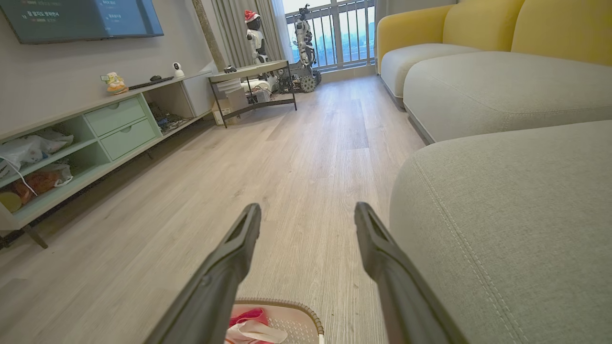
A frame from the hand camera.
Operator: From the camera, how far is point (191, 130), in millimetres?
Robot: 2546 mm
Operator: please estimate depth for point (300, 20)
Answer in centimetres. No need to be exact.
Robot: 304 cm
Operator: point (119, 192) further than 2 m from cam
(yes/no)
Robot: no
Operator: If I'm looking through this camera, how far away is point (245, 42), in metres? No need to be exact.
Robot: 3.25 m
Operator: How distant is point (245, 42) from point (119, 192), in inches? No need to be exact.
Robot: 103 in
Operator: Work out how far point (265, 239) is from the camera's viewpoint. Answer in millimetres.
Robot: 851 mm
